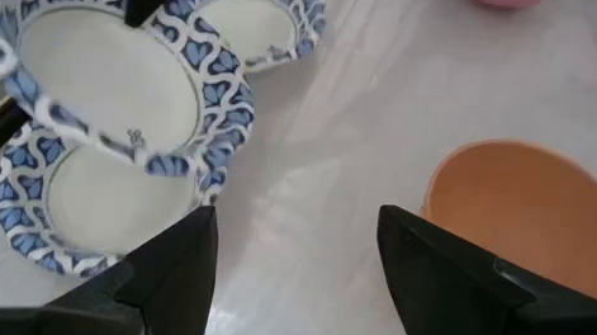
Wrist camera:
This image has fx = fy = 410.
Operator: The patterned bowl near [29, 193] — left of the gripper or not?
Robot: Yes.
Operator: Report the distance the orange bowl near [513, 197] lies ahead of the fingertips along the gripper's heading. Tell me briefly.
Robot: It's 22.9 cm.
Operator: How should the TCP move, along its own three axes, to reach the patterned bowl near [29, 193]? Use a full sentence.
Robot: Move 20.9 cm to the left, 9.5 cm down and 22.3 cm forward.
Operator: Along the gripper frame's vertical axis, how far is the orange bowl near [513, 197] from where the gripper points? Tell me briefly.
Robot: Shift 10.0 cm down.
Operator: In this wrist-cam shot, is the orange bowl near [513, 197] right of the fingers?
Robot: Yes.
